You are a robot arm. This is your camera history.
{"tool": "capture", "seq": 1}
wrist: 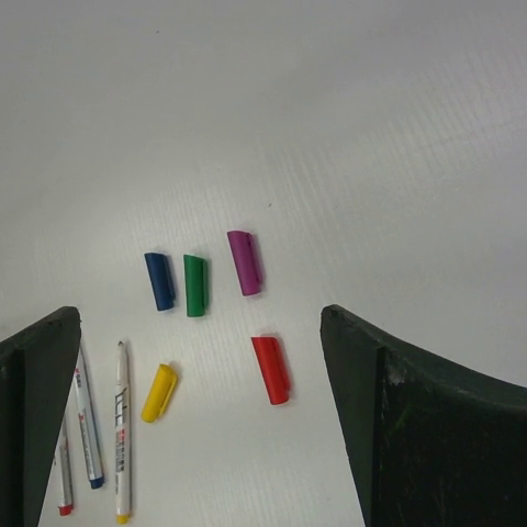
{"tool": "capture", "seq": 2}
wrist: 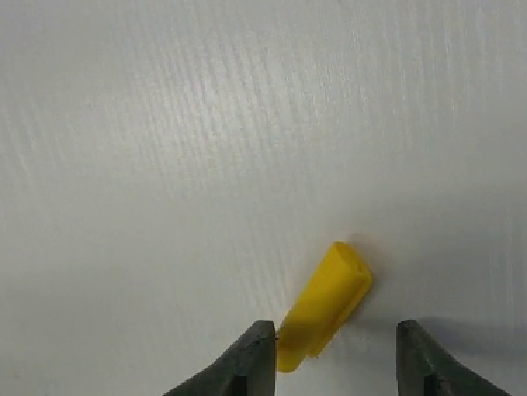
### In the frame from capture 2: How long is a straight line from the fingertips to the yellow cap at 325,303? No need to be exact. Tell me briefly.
1 cm.

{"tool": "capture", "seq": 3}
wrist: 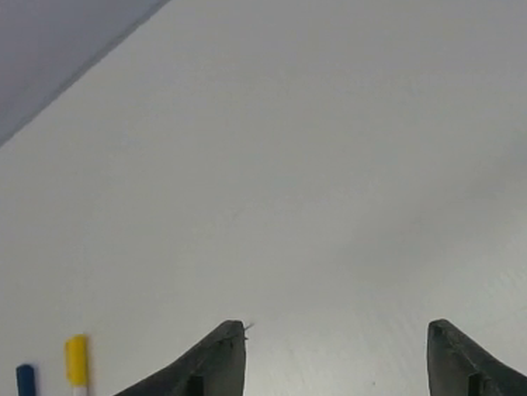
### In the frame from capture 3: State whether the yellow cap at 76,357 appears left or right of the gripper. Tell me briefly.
From what I can see, left.

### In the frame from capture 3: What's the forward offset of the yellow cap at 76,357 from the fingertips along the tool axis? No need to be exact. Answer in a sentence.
It's 14 cm.

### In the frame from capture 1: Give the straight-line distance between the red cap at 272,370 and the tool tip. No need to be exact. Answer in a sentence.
The red cap at 272,370 is 12 cm away.

